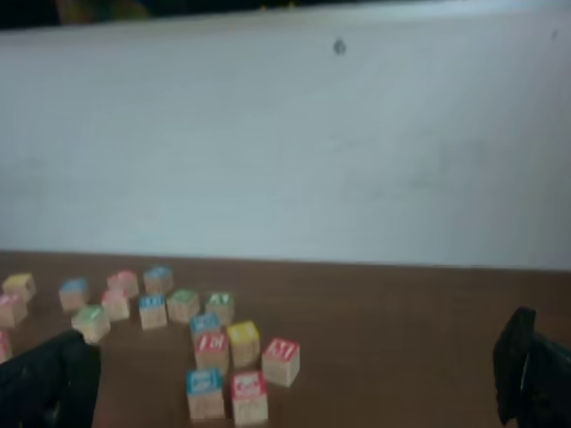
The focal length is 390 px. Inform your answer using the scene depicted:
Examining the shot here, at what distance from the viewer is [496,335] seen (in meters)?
0.459

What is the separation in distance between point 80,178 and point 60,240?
0.140m

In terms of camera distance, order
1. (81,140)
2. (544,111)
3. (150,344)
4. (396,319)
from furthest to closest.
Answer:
(81,140), (544,111), (396,319), (150,344)

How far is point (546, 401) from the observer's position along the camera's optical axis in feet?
0.254

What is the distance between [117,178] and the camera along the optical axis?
2.187ft

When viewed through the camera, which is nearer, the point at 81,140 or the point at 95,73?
the point at 95,73

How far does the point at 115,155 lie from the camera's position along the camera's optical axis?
25.70 inches

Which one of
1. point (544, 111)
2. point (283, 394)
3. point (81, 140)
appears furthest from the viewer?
point (81, 140)

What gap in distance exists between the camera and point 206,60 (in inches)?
22.95

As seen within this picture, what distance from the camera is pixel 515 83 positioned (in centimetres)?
53.6

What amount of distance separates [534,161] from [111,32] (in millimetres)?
667

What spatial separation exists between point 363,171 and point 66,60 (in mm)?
511

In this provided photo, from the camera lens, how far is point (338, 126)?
588 millimetres

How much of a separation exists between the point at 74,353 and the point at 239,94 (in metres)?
0.553

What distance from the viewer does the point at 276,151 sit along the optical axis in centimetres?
61.3

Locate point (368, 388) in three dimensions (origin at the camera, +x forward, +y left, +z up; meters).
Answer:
(0.383, -0.082, -0.173)

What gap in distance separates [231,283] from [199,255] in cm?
12.5

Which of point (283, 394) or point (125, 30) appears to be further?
point (125, 30)

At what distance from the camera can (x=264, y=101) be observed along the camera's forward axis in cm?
59.1

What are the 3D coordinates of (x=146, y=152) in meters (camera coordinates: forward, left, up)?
(0.643, 0.233, 0.103)

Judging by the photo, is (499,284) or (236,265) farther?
(236,265)

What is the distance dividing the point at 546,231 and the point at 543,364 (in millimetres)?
625

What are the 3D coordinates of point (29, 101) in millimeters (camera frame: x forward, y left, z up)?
(643, 438, 192)
